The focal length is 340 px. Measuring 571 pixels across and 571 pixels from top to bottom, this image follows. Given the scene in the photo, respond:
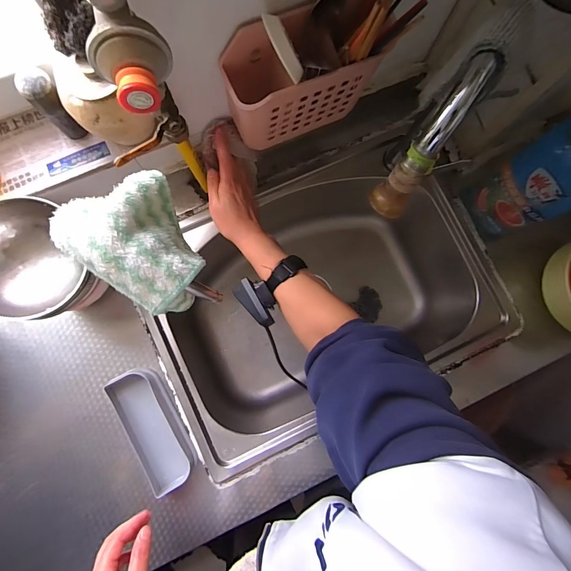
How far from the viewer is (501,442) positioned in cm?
104.4

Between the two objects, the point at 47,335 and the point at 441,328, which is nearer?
the point at 47,335

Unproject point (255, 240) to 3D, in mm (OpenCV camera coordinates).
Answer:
(-41, -62, 461)

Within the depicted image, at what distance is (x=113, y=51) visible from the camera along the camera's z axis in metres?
0.249

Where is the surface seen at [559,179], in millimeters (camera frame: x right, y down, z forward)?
(351, -136, 429)

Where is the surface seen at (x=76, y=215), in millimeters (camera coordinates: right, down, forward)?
(-148, -49, 236)

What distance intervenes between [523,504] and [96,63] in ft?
1.363

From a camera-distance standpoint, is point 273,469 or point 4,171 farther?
point 273,469

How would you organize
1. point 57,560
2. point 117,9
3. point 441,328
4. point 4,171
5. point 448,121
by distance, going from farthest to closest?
1. point 441,328
2. point 57,560
3. point 4,171
4. point 448,121
5. point 117,9

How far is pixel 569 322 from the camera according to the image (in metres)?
0.522

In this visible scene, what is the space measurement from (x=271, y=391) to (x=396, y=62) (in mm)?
653

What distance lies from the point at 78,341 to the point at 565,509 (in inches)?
35.22

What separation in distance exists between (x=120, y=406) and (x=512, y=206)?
2.199 feet

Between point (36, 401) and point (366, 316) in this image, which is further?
point (366, 316)

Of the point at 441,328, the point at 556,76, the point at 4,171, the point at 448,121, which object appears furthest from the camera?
the point at 441,328

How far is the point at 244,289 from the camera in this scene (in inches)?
17.84

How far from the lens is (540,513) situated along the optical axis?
193 millimetres

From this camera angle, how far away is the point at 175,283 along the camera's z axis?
24.4 centimetres

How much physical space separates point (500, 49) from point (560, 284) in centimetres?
40.2

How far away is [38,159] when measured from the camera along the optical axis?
1.497 ft

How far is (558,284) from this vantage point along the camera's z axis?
20.42 inches

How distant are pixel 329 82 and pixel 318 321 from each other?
0.276 m

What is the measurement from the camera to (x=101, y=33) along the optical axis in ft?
0.790
